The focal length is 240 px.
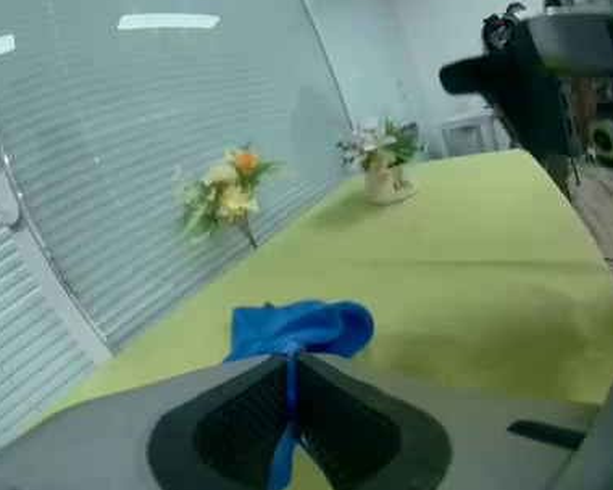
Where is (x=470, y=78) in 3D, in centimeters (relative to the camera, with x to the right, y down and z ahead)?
(10.9, -10.6, 12.3)

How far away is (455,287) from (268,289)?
10.26 inches

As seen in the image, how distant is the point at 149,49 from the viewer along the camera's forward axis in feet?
1.145

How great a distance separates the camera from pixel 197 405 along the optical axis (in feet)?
0.204

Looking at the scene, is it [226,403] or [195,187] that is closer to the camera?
[226,403]

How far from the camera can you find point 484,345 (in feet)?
0.583

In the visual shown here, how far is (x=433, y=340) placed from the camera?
8.05 inches

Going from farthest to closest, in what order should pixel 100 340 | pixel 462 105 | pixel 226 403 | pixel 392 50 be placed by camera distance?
1. pixel 462 105
2. pixel 392 50
3. pixel 100 340
4. pixel 226 403

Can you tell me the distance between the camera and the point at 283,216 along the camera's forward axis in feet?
2.178

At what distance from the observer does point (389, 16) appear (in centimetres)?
172.9

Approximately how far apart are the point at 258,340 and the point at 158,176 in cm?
36.0

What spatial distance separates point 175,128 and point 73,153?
200 millimetres

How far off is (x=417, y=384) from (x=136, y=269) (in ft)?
1.485

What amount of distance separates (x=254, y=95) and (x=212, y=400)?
0.679m

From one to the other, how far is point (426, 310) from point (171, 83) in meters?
0.591

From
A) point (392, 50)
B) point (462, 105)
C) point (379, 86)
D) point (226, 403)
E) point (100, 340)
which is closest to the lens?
point (226, 403)

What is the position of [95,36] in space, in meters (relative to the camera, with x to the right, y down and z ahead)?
(-0.384, -0.389, 0.263)

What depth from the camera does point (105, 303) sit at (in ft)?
1.087

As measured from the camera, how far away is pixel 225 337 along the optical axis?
302mm

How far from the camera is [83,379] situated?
27.6cm

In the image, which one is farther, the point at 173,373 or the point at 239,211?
the point at 239,211

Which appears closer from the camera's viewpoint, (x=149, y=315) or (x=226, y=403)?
(x=226, y=403)

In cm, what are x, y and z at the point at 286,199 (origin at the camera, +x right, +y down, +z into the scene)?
(-5.5, -12.9, 67.2)
